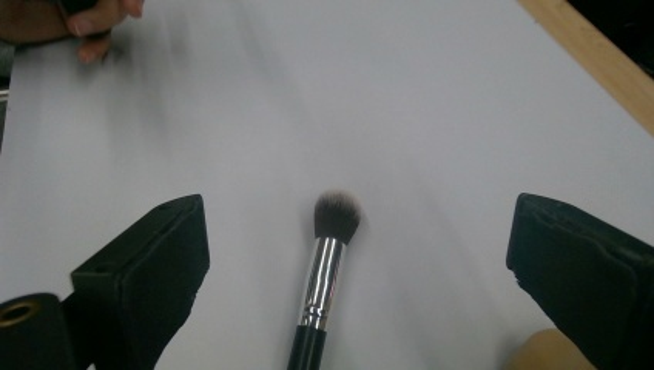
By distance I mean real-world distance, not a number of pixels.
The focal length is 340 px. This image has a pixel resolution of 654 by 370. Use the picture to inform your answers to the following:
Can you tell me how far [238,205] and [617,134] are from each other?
0.330 m

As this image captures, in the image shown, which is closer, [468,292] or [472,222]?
[468,292]

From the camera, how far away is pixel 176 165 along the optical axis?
0.775ft

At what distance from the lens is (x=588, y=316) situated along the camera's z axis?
6.7 cm

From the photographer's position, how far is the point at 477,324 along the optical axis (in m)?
0.203

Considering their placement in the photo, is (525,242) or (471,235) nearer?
(525,242)

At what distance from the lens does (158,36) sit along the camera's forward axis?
0.980ft

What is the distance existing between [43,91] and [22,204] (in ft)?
0.321

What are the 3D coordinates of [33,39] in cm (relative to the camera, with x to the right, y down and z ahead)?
(-24.2, -12.0, 27.6)

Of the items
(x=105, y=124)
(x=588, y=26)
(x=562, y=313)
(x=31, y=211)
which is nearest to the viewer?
(x=562, y=313)

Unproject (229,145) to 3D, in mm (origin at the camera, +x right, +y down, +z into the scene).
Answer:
(-72, -29, 249)

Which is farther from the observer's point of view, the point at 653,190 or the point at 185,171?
the point at 653,190

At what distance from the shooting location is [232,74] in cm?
28.4

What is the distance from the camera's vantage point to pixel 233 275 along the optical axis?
0.666 feet

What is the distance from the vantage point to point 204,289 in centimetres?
19.7

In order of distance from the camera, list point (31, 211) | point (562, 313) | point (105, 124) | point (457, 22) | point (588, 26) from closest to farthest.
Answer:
point (562, 313)
point (31, 211)
point (105, 124)
point (457, 22)
point (588, 26)

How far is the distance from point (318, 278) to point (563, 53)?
13.87 inches

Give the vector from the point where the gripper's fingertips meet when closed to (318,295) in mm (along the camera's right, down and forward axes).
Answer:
(-13, 54, 72)

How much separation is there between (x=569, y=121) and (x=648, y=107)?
0.354 ft

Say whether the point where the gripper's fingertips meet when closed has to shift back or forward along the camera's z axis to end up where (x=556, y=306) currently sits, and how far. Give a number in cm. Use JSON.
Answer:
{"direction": "back", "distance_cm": 3.7}

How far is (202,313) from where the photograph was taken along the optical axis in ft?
0.624

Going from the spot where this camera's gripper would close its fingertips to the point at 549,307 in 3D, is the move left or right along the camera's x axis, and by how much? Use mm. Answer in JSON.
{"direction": "right", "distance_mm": 43}

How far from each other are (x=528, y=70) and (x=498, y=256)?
20.7 centimetres

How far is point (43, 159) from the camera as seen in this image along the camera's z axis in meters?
0.227

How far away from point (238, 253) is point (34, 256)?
117mm

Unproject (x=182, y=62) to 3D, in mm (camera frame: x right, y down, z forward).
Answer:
(-123, -105, 286)

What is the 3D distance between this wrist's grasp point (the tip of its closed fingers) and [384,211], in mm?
127
